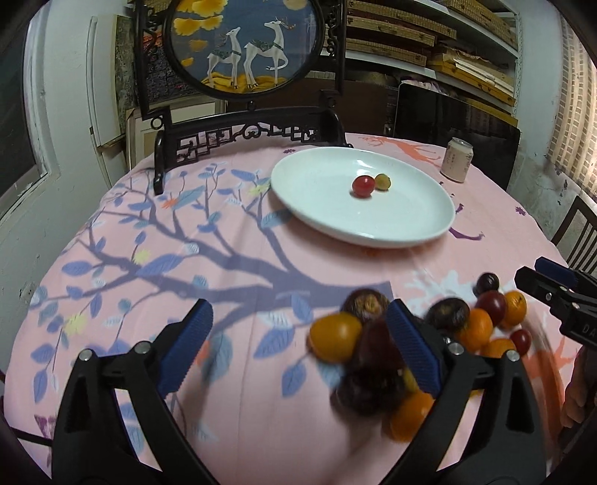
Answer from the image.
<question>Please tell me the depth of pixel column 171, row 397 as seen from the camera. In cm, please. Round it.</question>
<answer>11 cm.</answer>
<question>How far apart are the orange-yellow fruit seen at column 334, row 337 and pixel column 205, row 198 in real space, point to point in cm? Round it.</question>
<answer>26 cm.</answer>
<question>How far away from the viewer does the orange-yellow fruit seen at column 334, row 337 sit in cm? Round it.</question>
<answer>14 cm.</answer>
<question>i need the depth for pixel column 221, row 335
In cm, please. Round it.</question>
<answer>16 cm.</answer>
